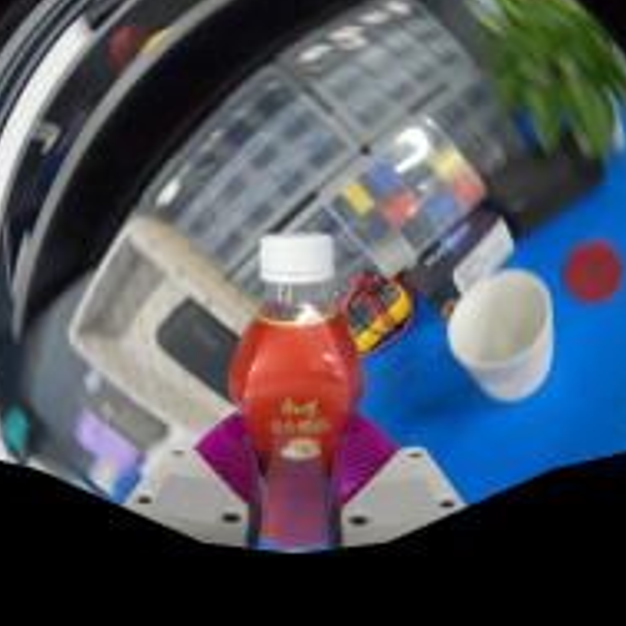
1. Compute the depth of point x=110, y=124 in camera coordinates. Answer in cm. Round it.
20 cm.
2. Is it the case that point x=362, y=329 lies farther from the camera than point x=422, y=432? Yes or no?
Yes.
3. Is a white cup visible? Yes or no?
Yes.
